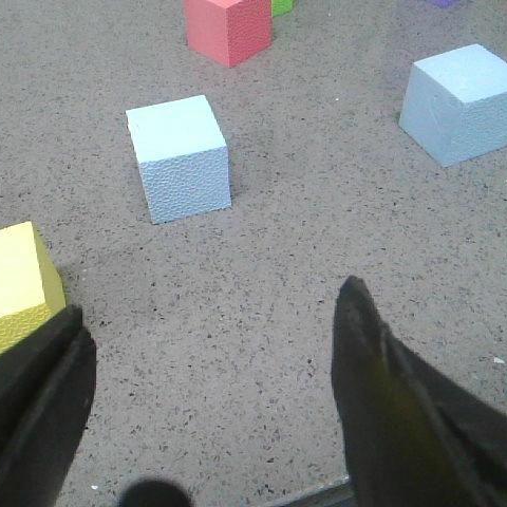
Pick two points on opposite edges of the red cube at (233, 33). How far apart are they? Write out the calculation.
Physical size ~ 8.3 cm
Endpoints: (187, 33), (270, 33)
Size in pixels = 270 - 187 = 83 px
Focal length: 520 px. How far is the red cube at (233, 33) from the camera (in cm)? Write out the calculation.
Distance from the camera = focal length * physical size / size in pixels = 520 * 8.3 / 83 = 52.0 cm
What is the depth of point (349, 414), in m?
0.11
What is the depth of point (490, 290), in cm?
32.4
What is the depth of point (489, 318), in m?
0.31
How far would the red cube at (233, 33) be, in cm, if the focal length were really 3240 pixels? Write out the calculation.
Distance from the camera = focal length * physical size / size in pixels = 3240 * 8.3 / 83 = 324.0 cm
